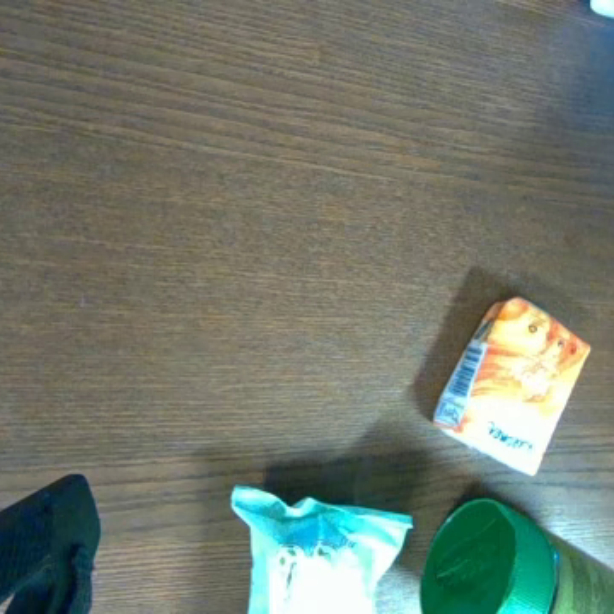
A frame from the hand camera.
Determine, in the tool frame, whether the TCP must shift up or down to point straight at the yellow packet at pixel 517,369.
down

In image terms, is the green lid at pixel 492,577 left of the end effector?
no

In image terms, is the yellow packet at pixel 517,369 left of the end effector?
no

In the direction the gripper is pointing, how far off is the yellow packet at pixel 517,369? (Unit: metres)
0.16 m

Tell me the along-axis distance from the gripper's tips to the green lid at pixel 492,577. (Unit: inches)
4 in

